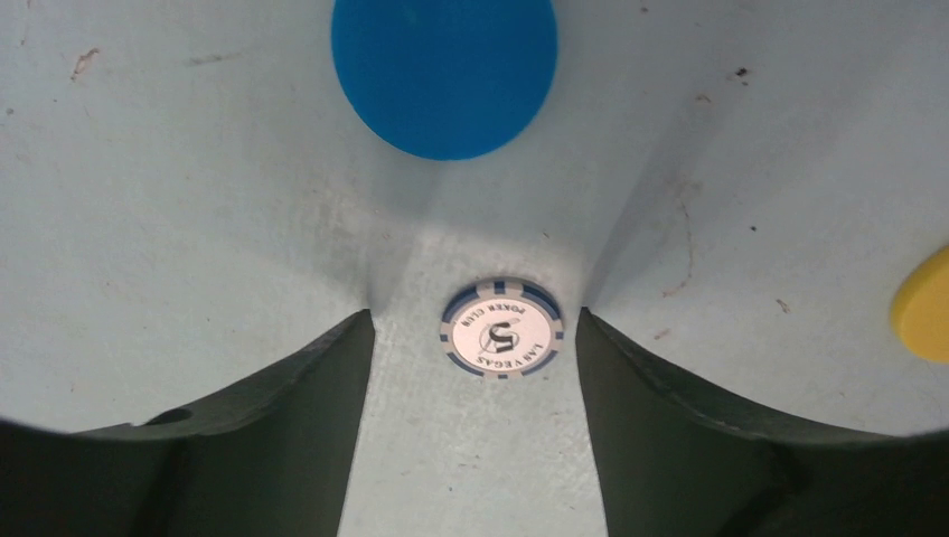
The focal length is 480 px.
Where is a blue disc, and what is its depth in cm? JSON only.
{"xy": [445, 62], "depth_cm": 10.9}
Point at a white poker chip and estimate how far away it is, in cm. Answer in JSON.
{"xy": [503, 323], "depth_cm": 15.2}
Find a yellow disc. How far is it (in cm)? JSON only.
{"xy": [920, 302], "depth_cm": 14.4}
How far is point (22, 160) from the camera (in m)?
0.128
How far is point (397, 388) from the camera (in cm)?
17.6
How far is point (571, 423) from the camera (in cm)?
18.4
